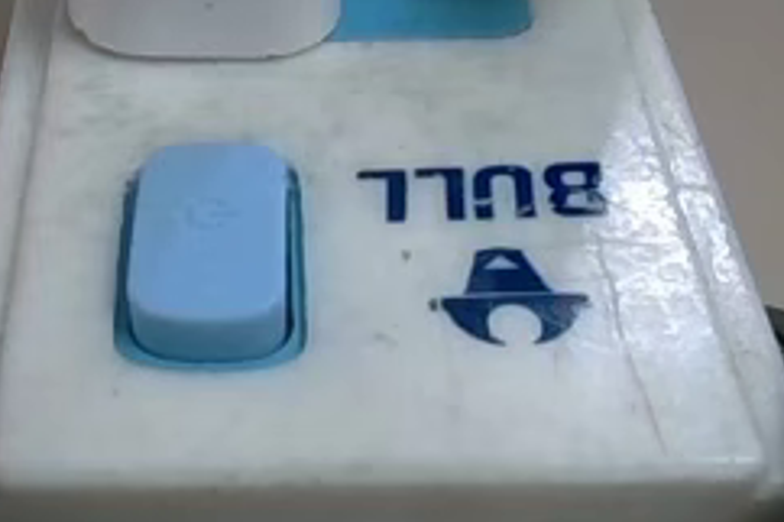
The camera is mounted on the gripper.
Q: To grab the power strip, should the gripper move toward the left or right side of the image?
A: Right
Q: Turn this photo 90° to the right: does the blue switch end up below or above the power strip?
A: Above
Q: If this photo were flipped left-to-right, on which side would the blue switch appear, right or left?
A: Right
